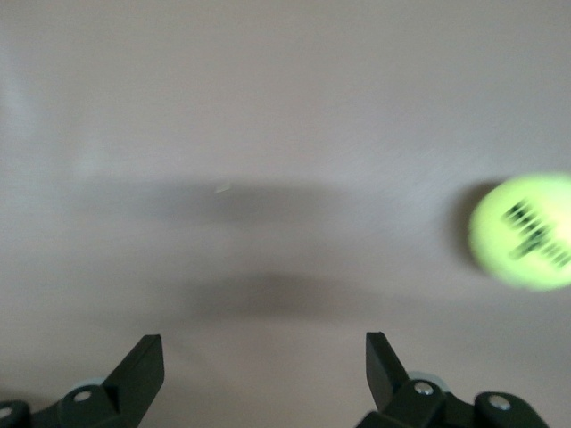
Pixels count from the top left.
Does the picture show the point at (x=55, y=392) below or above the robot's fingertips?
Below.

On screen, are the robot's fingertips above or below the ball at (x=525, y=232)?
Below.

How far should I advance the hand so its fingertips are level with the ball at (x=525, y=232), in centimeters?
4.2 cm.

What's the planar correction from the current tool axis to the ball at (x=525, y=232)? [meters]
0.152 m right, 0.045 m up.

